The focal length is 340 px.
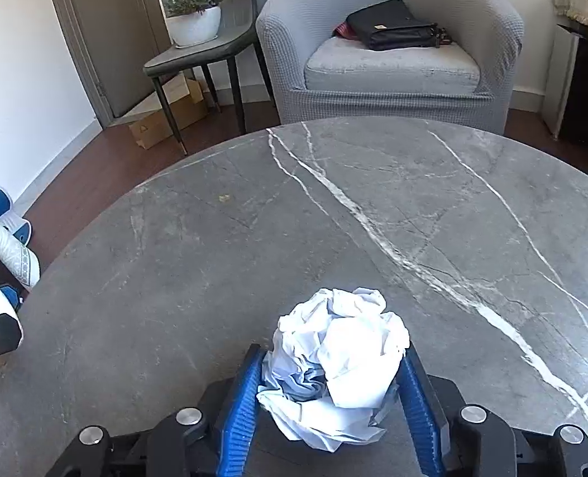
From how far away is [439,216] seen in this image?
179mm

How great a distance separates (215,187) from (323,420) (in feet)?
0.602

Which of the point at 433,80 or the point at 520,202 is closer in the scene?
the point at 520,202

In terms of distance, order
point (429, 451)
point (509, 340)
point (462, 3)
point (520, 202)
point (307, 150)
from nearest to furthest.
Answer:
point (429, 451) < point (509, 340) < point (520, 202) < point (307, 150) < point (462, 3)

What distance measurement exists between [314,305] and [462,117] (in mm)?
925

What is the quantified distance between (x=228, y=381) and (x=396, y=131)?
0.725ft

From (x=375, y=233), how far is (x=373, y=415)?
105mm

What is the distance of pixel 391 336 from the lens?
3.84 inches

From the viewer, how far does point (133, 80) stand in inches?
84.02

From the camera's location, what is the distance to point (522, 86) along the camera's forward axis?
1.172 meters

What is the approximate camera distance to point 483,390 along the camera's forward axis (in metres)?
0.110

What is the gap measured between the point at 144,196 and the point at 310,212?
13.9 centimetres

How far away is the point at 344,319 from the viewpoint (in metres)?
0.101

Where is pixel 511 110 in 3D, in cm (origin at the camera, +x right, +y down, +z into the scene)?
(96.5, -60.6, 125.4)

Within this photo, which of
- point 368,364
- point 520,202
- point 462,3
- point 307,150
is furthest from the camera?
point 462,3

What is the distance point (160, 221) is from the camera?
0.224 m

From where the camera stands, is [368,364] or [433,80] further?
[433,80]

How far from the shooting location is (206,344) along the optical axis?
0.496ft

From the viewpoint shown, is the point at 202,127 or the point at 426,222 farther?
the point at 202,127

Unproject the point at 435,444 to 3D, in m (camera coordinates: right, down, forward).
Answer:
(0.032, 0.048, 0.064)

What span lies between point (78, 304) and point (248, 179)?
5.64 inches

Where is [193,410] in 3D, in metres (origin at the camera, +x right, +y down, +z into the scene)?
(-0.027, 0.044, 0.079)

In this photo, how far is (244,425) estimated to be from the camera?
0.085 metres
